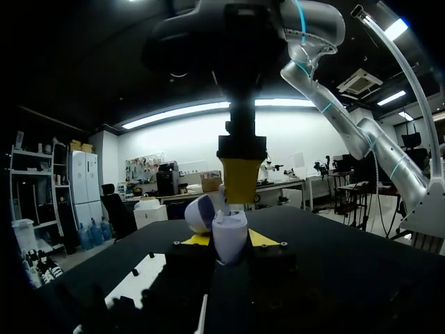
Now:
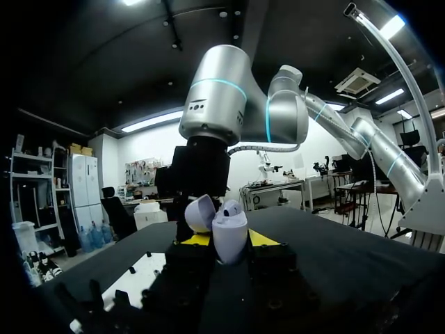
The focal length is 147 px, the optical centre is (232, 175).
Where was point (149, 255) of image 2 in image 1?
[151, 256]
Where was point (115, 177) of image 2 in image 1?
[115, 174]
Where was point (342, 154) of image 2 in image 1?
[343, 154]
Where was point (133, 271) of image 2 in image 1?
[136, 273]
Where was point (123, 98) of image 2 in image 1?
[124, 95]
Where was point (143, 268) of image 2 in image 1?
[146, 269]
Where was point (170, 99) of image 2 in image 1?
[171, 96]
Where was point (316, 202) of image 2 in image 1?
[316, 201]
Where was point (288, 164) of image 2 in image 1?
[288, 163]
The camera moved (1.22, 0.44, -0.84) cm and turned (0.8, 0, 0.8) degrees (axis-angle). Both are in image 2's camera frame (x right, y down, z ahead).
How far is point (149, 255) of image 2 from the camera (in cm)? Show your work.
In image 1: (151, 256)
Lens distortion: too large to triangulate
Depth by eye ≈ 26.2 cm
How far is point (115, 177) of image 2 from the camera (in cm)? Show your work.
In image 1: (115, 174)
Lens distortion: too large to triangulate
Depth by eye ≈ 294.9 cm
